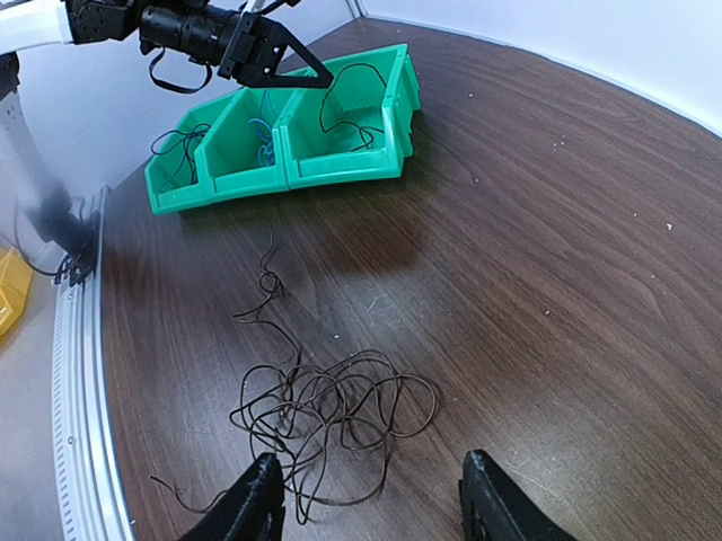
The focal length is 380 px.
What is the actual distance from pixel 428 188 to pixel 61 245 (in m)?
0.64

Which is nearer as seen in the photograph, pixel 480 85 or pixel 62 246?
pixel 480 85

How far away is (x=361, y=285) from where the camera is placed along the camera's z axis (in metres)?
0.32

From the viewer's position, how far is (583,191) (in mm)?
295

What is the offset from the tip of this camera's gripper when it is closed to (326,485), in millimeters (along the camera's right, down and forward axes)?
(-29, 96, 143)

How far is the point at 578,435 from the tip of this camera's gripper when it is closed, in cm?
17.5

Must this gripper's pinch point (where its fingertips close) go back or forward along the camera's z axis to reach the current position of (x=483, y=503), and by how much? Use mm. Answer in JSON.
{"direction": "back", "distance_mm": 19}

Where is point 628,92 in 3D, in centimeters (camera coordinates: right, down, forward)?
(30.6, -20.5, 34.2)

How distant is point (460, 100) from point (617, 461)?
40.7 cm

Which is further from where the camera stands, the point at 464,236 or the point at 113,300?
the point at 113,300

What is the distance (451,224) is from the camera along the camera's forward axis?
0.33m

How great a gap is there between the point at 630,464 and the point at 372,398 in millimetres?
182

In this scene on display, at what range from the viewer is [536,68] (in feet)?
1.38

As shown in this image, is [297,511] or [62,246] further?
[62,246]

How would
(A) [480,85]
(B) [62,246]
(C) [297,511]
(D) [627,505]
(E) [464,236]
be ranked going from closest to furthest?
(D) [627,505]
(C) [297,511]
(E) [464,236]
(A) [480,85]
(B) [62,246]

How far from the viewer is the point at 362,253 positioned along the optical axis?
343mm

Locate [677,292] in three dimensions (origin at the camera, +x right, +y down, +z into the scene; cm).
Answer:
(22.9, 1.8, 21.7)

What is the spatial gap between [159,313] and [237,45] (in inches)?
11.89

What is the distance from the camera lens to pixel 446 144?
0.39m

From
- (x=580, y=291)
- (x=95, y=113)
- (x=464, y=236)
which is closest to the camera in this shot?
(x=580, y=291)

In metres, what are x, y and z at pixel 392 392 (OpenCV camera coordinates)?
(0.018, 0.088, 0.260)

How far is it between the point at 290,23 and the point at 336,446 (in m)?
0.86

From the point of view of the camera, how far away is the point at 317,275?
0.35m

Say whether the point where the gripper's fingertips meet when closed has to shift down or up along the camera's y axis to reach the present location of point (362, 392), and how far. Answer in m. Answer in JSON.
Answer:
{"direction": "down", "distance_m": 0.036}

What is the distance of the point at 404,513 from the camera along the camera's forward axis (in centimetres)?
20.9

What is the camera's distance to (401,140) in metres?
0.36

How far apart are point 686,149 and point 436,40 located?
43.1 centimetres
